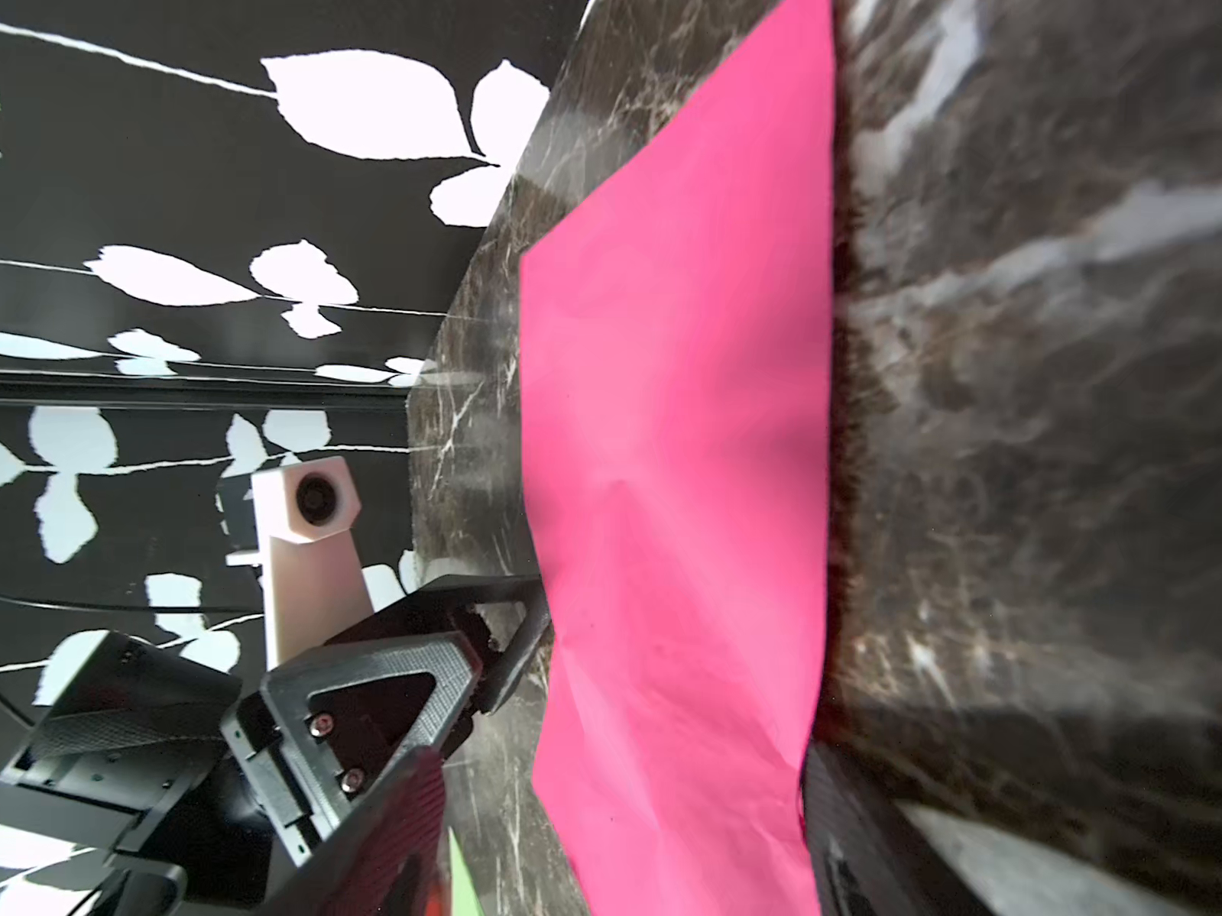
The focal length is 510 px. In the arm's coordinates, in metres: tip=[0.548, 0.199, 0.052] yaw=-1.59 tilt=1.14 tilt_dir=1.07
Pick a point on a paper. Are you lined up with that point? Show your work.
Paper: at (675, 287)
Going straight down, the gripper lands at: (761, 722)
Gap right in the image ~ -0.029 m
Gap up in the image ~ 0.093 m
Image right, in the arm's axes = (cos(yaw), sin(yaw)) = (cos(-1.59), sin(-1.59)) = (-0.019, -1.000)
Image up, in the arm's axes = (-sin(yaw), cos(yaw)) = (1.000, -0.019)
Move = gap right * image right + gap up * image up = -0.029 * (-0.019, -1.000) + 0.093 * (1.000, -0.019) = (0.094, 0.027) m
New position = tip + move = (0.548, 0.199) + (0.094, 0.027) = (0.642, 0.226) m
Distance to move = sqrt(0.094**2 + 0.027**2) = 0.098 m
Lined up (within 0.02 m)? 0.098 >= 0.02, so no
